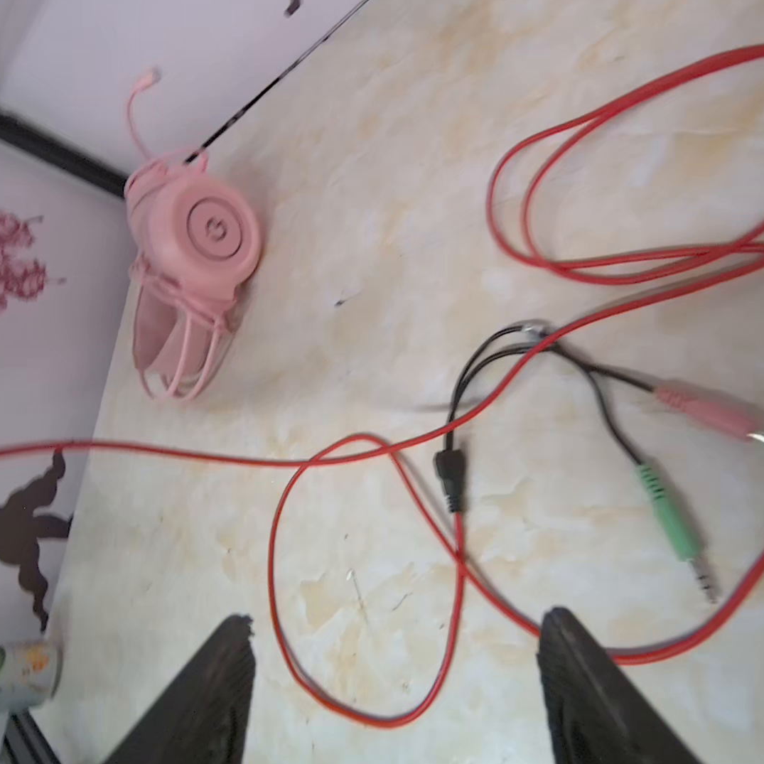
Q1. If rows were numbered upward starting from the bottom edge, which of the pink headset or the pink plug would be in a higher-numbered row?
[A] the pink headset
[B] the pink plug
A1. A

Q2. To measure how far the pink plug is from the gripper, holding the tape's zero end at the pink plug, which way would the tape run as seen from the camera, left or right?
[A] right
[B] left
A2. B

Q3. To approach the pink plug from its side facing toward the gripper, should you come in from the right or left, in the camera's view?
[A] left
[B] right
A3. A

Q4. Would a rightward sideways sweep of the gripper, in the camera's view, be the direction that could clip the pink headset?
[A] yes
[B] no
A4. B

Q5. If the image is read out row by row starting from the top, is the pink plug reached after the pink headset?
[A] no
[B] yes
A5. B

